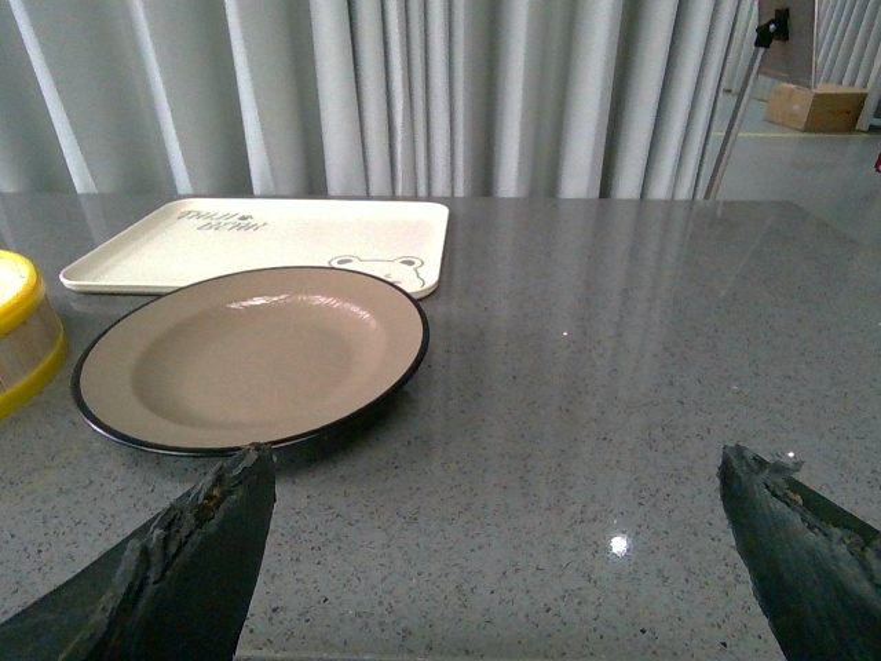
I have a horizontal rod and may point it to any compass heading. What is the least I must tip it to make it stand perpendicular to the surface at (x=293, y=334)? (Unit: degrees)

roughly 82 degrees

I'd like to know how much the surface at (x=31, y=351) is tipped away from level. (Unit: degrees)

roughly 90 degrees

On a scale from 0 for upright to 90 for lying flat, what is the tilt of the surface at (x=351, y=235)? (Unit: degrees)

roughly 89 degrees

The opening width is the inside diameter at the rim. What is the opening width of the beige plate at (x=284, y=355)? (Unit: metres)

roughly 0.20 metres

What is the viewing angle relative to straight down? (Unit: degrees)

roughly 60 degrees

